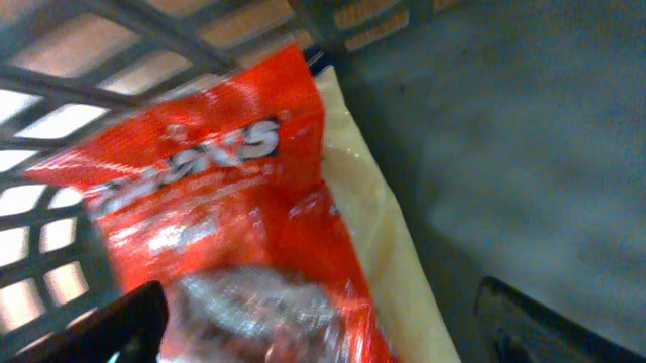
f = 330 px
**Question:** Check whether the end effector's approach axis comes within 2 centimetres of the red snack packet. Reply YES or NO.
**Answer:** NO

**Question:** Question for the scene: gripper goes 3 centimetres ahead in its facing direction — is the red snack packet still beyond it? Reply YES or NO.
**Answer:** YES

